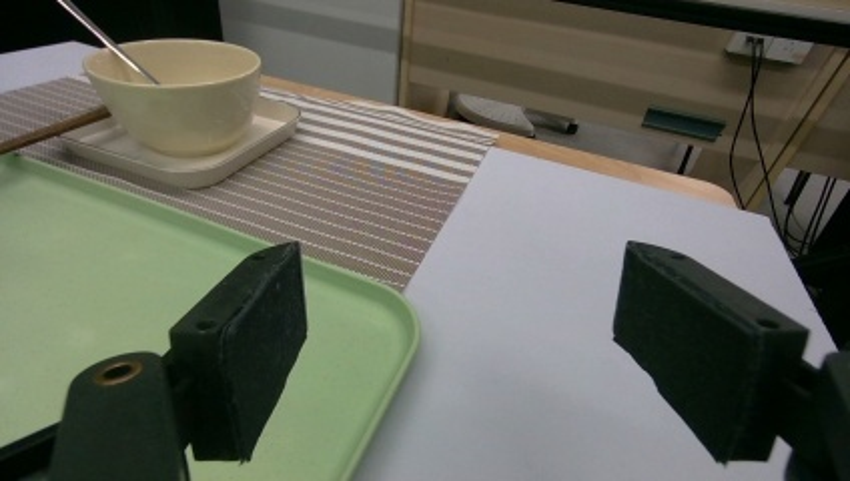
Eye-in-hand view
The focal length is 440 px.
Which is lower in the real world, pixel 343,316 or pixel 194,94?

pixel 343,316

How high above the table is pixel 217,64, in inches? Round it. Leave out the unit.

2

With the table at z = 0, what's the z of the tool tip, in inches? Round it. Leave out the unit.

4

